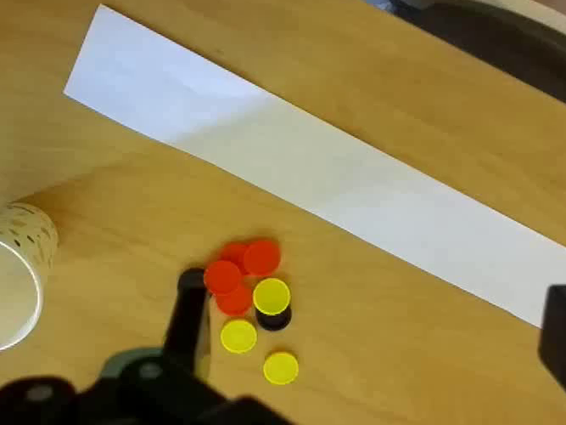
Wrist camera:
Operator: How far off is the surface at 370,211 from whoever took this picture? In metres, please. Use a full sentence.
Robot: The estimated depth of the surface at 370,211 from the camera is 0.530 m.
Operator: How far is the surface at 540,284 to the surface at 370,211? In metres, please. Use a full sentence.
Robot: The actual distance between the surface at 540,284 and the surface at 370,211 is close to 0.175 m.
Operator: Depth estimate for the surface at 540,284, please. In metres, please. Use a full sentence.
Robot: Looking through the camera, the surface at 540,284 is about 0.569 m away.
